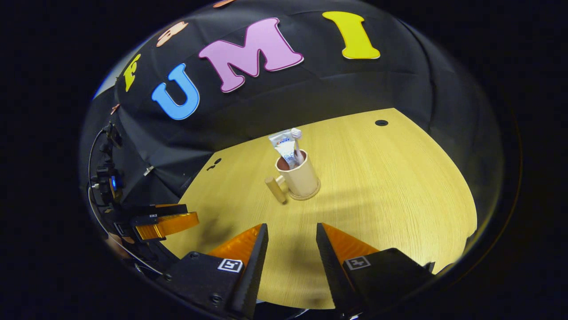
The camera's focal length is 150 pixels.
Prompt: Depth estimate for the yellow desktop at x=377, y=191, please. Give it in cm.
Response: about 26.3 cm

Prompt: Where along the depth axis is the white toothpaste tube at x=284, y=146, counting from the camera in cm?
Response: about 29.9 cm

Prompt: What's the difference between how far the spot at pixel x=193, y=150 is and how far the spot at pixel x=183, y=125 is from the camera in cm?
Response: about 17.5 cm

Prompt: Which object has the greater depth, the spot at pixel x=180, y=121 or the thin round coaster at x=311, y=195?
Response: the spot at pixel x=180, y=121

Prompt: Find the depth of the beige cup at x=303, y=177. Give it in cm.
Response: about 30.3 cm

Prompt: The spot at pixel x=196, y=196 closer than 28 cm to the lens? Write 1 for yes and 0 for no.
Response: 0

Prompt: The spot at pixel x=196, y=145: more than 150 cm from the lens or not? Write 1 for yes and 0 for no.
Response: 0

